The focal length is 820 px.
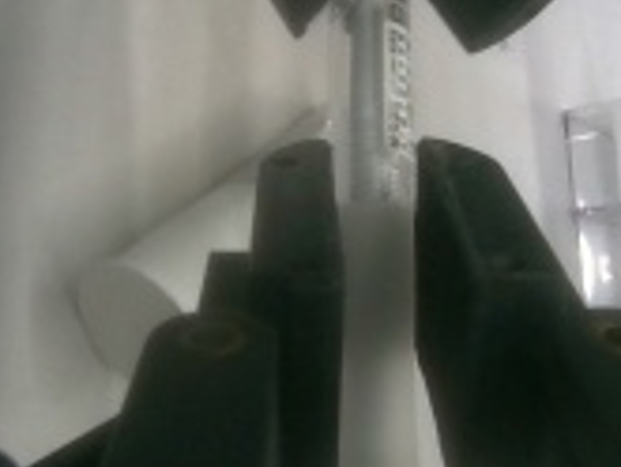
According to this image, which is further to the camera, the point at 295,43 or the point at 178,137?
the point at 295,43

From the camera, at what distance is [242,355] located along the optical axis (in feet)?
0.218

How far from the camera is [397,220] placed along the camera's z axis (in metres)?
0.087

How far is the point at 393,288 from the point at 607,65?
339 mm

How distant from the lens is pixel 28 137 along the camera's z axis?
14.4cm

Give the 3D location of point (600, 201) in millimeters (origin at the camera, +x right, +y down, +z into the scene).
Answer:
(113, -13, 322)

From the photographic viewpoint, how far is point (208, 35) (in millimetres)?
181

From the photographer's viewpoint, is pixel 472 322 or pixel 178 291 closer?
pixel 472 322

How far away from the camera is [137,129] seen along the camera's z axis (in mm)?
163

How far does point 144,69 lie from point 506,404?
4.57 inches

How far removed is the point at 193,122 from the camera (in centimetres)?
17.6

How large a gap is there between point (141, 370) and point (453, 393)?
1.18 inches

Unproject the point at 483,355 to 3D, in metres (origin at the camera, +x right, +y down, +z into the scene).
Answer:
(0.015, 0.010, 0.073)

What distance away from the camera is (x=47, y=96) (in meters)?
0.147

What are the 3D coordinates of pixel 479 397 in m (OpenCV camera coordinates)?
(0.015, 0.014, 0.074)

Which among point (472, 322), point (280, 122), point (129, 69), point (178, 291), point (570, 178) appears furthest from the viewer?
point (570, 178)

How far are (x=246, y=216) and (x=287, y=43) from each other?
6.5 cm

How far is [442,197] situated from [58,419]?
9.0 centimetres

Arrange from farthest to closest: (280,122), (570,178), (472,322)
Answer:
1. (570,178)
2. (280,122)
3. (472,322)

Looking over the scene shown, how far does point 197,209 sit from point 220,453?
0.330 ft

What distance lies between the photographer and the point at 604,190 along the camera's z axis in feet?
1.054

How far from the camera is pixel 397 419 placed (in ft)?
0.274
